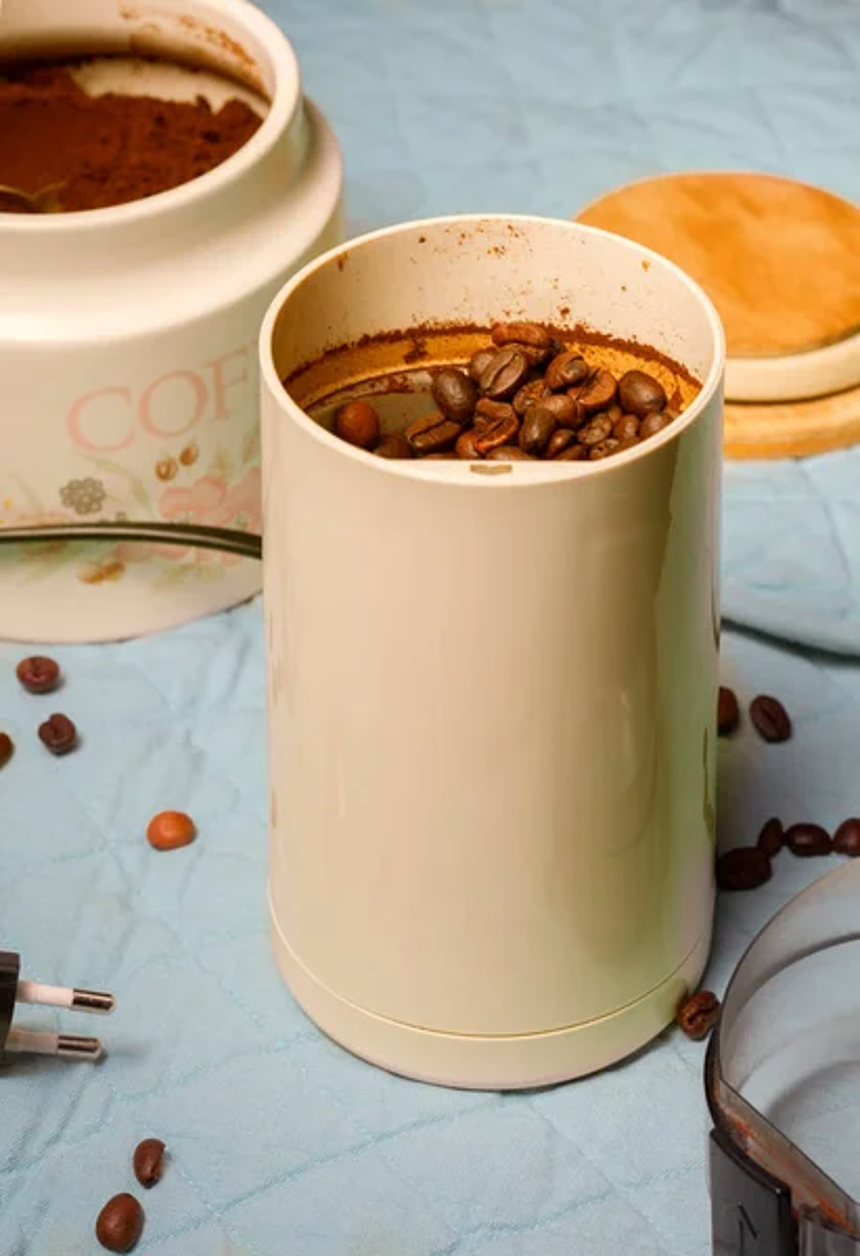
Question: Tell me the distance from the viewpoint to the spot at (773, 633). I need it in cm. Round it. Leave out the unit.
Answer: 71

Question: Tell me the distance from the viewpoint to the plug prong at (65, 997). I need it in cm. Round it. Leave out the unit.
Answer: 61

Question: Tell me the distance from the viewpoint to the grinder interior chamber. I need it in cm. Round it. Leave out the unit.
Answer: 62

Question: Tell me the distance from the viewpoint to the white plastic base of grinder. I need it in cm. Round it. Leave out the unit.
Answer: 61

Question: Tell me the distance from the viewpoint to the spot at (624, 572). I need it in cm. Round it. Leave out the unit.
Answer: 55

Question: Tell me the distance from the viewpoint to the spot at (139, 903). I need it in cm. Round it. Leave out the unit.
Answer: 66

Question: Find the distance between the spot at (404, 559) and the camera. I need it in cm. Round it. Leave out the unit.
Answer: 55

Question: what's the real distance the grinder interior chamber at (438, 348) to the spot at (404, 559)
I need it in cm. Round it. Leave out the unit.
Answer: 8

